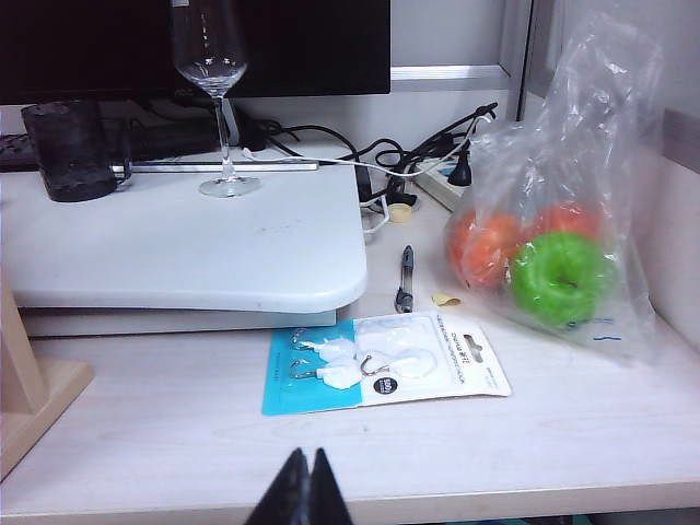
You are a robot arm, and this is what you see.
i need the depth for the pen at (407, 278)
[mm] 503
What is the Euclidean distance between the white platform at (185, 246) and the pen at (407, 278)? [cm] 21.7
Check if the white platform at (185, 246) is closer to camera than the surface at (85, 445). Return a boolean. false
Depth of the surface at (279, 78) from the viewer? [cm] 68.2
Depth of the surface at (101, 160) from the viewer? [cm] 57.4
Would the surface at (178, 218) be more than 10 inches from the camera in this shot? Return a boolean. true
